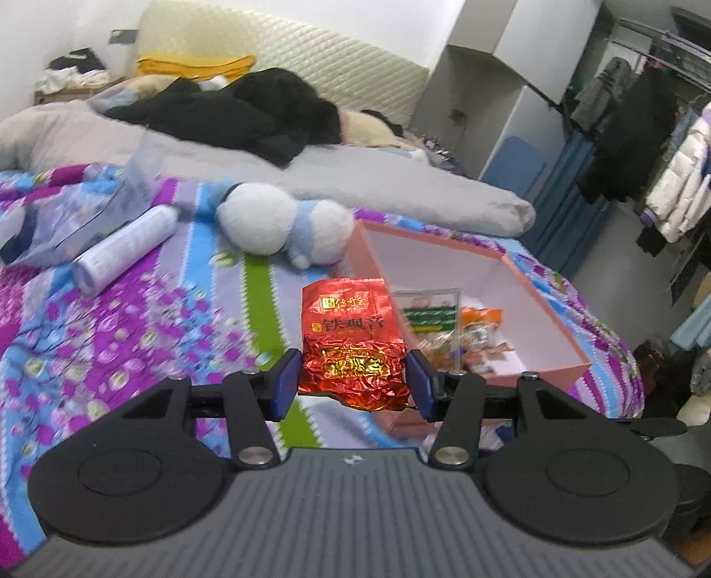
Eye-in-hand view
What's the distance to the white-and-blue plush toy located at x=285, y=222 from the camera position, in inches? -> Depth: 20.6 in.
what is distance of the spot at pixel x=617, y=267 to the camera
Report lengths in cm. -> Around 188.5 cm.
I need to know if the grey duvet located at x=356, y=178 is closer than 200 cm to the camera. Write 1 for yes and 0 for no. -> 1
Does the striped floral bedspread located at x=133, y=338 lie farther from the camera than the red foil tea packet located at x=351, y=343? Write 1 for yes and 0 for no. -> 1
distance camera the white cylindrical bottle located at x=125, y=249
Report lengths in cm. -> I'd estimate 38.4 cm.
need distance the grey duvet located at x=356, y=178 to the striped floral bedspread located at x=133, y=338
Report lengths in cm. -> ~68.1 cm
